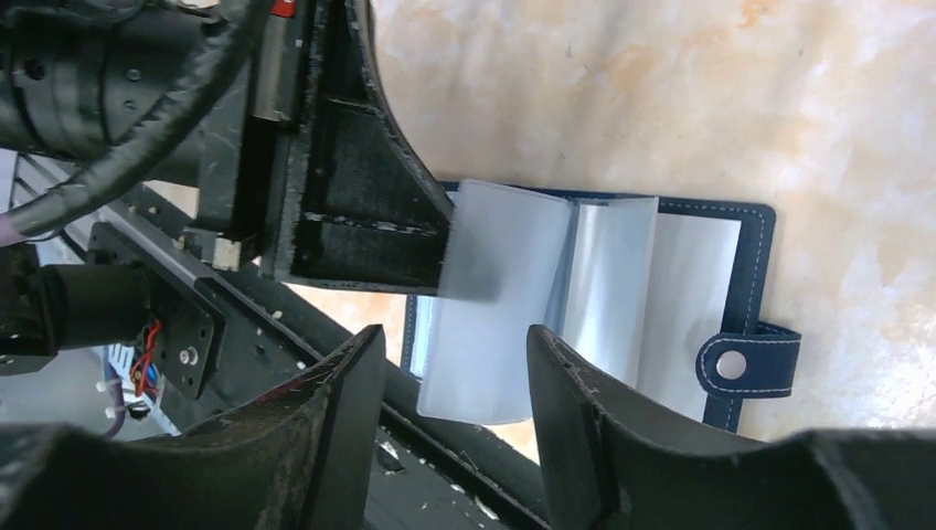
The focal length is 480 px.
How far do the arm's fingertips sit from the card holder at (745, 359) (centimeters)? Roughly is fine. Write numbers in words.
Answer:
Nine centimetres
